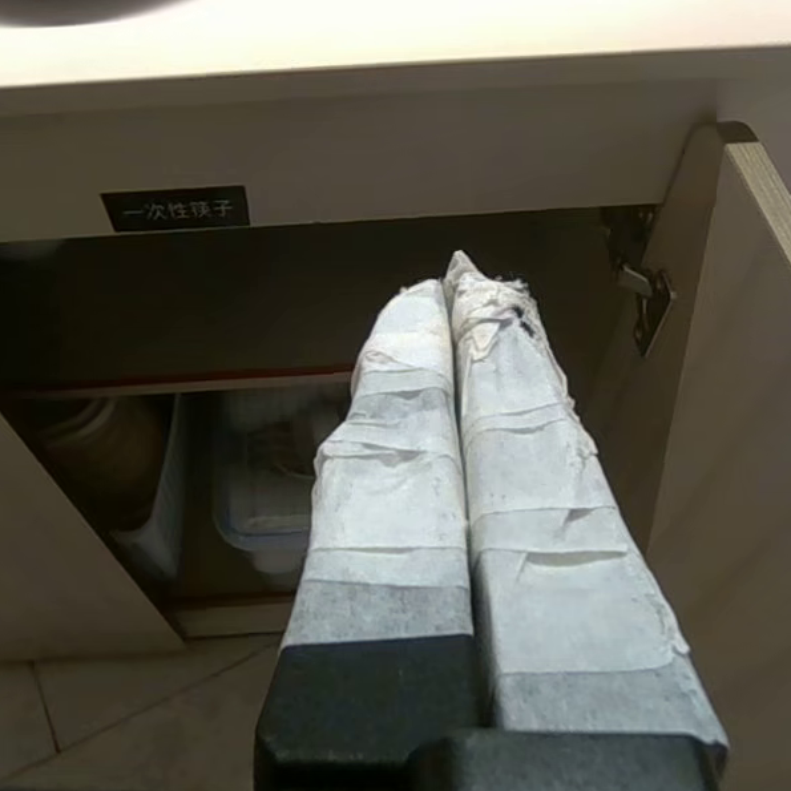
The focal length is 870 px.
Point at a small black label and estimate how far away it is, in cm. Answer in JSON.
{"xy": [178, 210], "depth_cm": 42.2}
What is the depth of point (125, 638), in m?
1.008
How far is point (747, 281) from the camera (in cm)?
36.9
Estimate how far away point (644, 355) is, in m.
0.487
